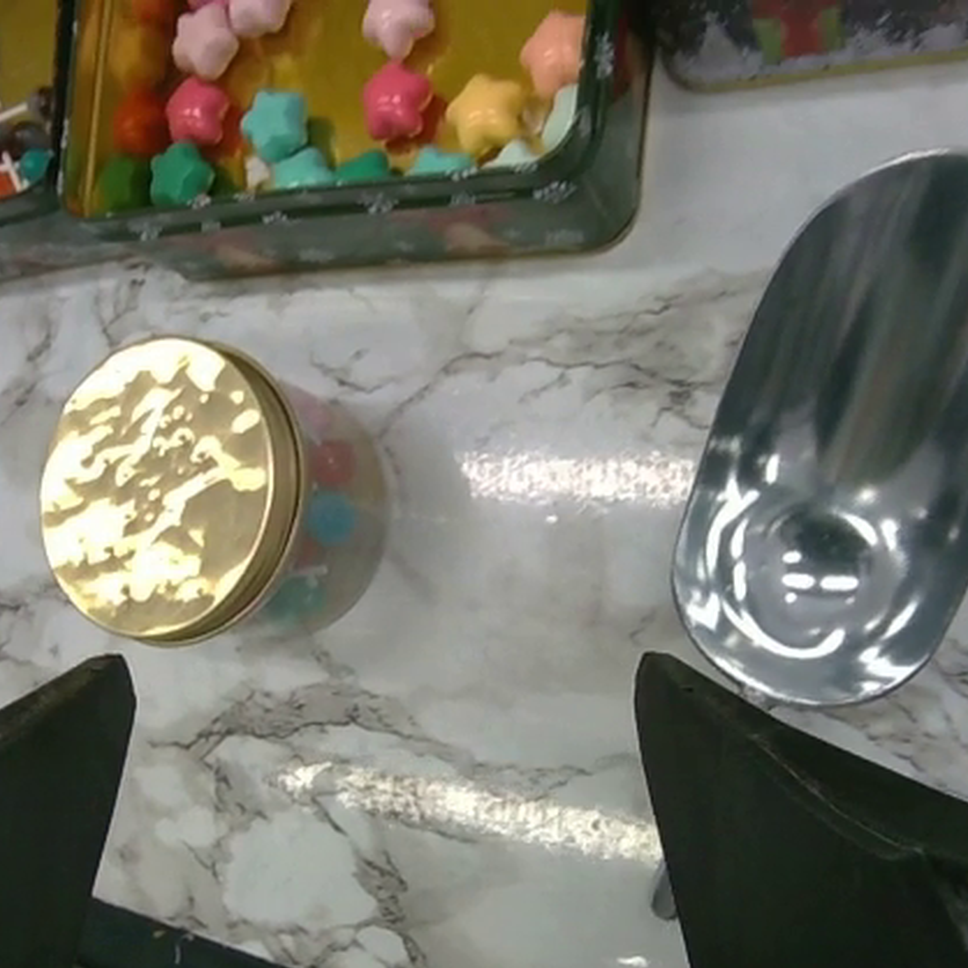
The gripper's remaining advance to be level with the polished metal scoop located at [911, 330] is 6.1 cm.
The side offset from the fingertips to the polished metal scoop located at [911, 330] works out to 10.0 cm to the right.
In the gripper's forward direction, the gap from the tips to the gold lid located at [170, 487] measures 8.9 cm.
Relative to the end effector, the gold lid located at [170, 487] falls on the left.
